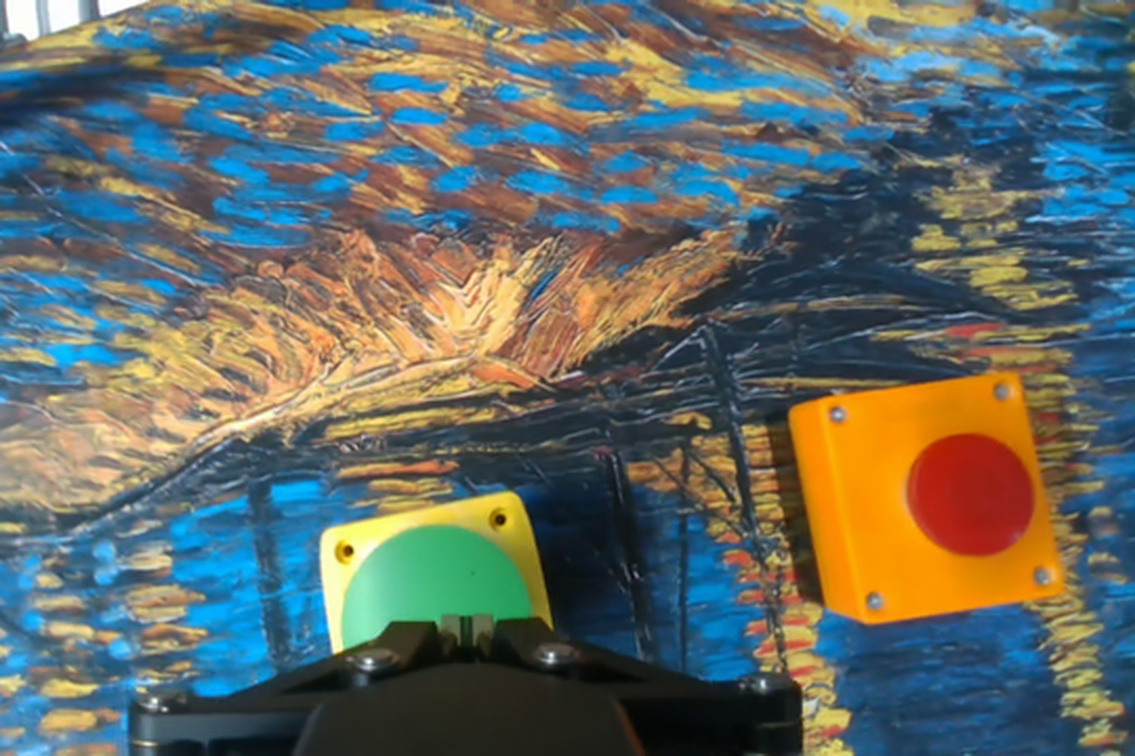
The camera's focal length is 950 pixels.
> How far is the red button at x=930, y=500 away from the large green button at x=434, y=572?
159 millimeters
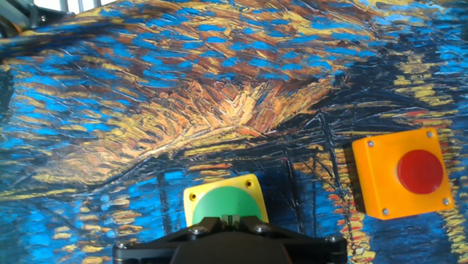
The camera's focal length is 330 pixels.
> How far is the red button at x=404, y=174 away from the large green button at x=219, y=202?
162 millimeters
